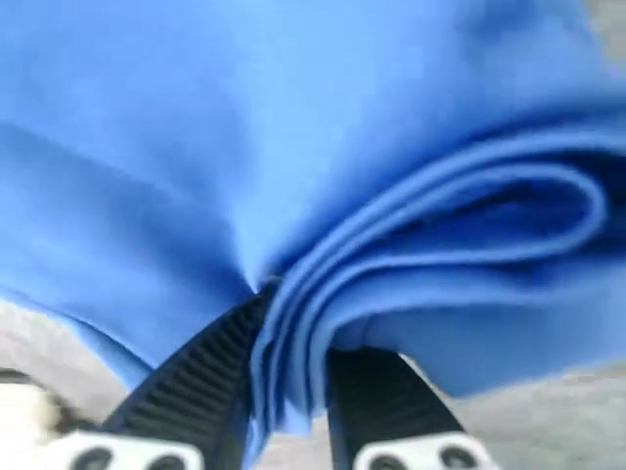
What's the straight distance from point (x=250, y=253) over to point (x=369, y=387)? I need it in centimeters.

That's roughly 5.4 cm.

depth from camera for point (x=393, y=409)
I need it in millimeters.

It's roughly 88 mm from the lens.

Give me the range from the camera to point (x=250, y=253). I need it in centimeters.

It's roughly 12.9 cm from the lens.

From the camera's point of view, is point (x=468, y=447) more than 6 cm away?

yes

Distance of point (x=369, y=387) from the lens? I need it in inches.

3.7 in from the camera.

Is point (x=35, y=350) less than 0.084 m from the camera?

no

